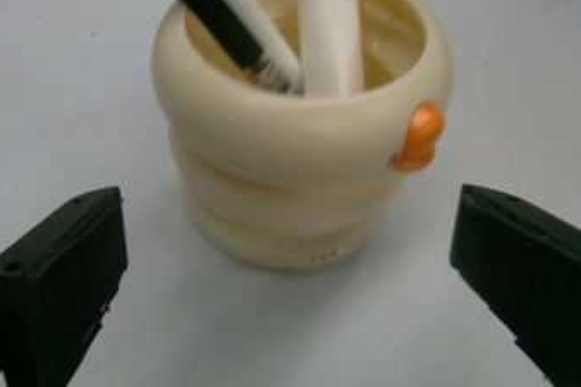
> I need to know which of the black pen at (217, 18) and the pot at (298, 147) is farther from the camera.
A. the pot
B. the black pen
B.
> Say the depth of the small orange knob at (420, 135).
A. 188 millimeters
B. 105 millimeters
B.
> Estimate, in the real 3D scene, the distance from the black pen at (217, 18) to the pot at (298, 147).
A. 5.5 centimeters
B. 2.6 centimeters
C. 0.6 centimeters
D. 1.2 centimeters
A.
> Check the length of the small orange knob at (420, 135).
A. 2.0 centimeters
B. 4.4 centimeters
A.
